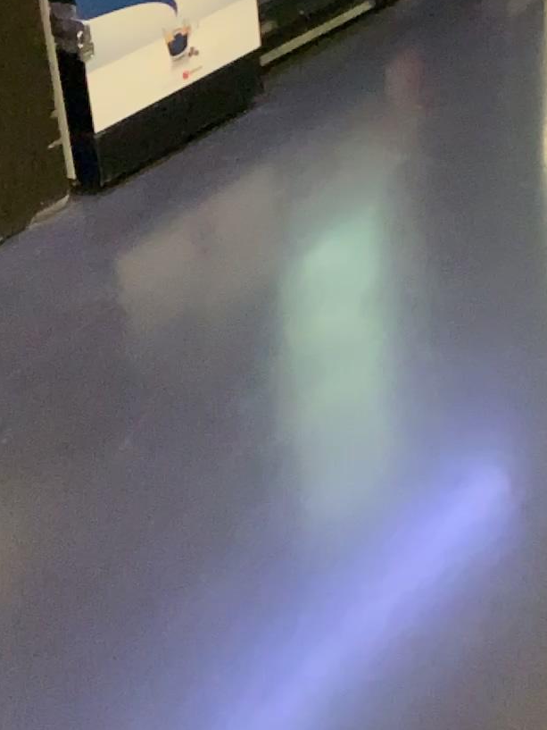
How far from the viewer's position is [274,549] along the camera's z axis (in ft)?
7.30

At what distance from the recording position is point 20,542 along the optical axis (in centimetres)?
228

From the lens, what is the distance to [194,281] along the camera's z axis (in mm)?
2922

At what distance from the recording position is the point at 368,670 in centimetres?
200

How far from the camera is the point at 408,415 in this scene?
2.48 meters

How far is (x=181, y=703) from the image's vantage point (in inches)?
78.0

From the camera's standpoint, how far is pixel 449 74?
148 inches

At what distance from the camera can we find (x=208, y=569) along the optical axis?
2198mm

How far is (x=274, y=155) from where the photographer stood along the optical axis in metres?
3.42
